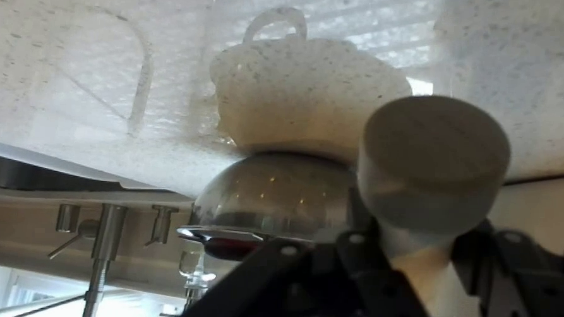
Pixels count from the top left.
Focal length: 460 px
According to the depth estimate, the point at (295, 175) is 38.0 cm from the camera.
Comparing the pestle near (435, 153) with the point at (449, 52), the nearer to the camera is the pestle near (435, 153).
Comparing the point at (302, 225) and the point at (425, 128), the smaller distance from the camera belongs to the point at (425, 128).
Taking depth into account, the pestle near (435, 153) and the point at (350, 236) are 3.2 cm apart.
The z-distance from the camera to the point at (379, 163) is 11.6 cm.
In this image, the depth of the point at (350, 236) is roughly 12.5 cm.
